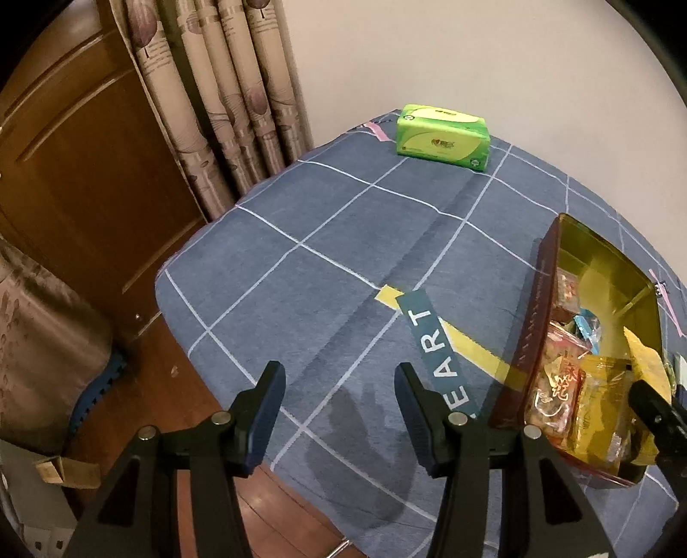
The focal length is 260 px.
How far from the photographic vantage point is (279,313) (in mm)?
223

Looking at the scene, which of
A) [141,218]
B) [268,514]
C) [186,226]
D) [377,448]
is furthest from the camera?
[186,226]

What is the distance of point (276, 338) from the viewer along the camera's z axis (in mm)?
211

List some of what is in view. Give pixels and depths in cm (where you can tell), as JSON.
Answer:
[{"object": "wooden floor", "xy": [142, 386], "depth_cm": 72.7}, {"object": "curtain", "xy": [241, 86], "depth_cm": 50.8}, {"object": "blue checked tablecloth", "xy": [322, 241], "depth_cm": 26.3}, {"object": "wooden door", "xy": [73, 172]}, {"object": "tray", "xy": [601, 253]}]

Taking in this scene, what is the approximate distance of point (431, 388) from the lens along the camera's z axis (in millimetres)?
177

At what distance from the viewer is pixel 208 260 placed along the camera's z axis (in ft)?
0.88

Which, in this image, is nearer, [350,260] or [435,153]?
[350,260]

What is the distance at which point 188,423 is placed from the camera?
65.9 cm

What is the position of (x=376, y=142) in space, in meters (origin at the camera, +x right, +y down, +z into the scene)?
(0.060, -0.248, 0.371)

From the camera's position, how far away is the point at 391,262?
237 mm

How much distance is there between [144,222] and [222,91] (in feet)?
1.49

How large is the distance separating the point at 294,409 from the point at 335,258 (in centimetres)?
14.1

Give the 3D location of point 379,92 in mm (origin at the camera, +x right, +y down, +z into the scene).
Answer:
(94, -478, 475)

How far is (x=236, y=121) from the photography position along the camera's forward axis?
563 mm

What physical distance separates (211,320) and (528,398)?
25.9cm

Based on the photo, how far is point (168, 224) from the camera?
69.8 centimetres

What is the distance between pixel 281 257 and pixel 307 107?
670 millimetres

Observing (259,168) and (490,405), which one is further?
(259,168)
